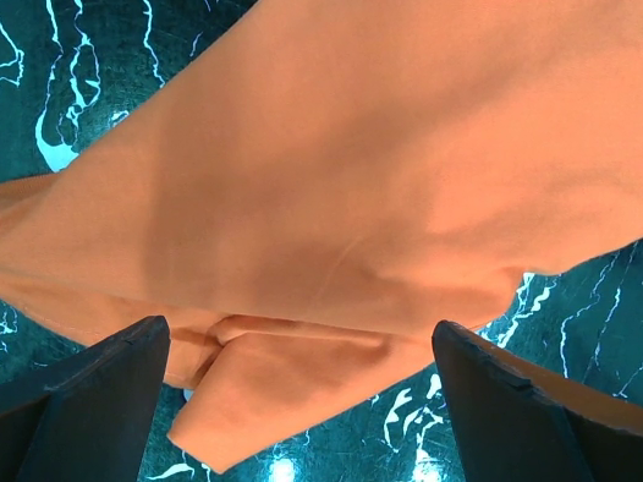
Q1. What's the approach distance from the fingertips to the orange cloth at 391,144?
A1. 5.9 cm

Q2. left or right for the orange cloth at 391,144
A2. right

